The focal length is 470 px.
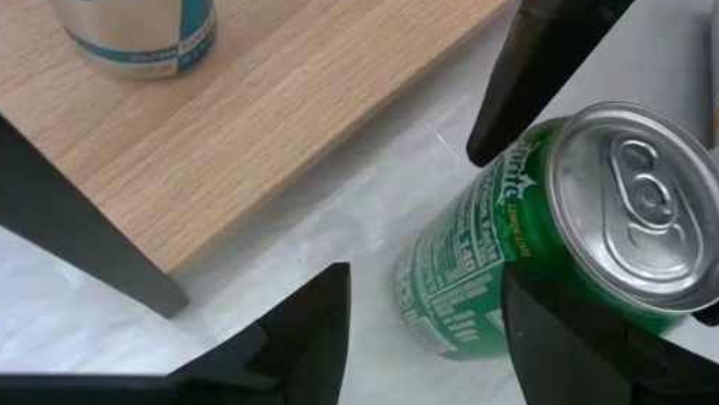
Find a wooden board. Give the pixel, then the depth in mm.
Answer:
(347,64), 195 mm

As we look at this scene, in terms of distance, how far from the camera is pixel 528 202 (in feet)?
0.356

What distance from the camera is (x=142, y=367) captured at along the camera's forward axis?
18.3 centimetres

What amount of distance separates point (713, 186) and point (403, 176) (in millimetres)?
142

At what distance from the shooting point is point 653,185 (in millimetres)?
108

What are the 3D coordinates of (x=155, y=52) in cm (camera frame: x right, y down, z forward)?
(-6.8, -5.0, 16.0)

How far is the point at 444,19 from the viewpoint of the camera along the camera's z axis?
8.52 inches

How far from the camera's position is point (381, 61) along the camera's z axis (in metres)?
0.200

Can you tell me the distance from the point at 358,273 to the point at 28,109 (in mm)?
137

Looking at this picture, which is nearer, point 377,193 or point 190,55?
point 190,55

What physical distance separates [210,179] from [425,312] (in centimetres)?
8.9

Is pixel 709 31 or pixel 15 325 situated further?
pixel 709 31

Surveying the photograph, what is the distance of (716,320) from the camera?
0.421 feet

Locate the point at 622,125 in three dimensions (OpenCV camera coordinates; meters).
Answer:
(0.065, -0.019, 0.113)

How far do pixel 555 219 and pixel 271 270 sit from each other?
0.134 metres

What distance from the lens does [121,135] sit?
16.4 centimetres

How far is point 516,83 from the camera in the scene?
0.098 m

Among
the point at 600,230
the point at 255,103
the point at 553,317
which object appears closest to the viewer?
the point at 553,317
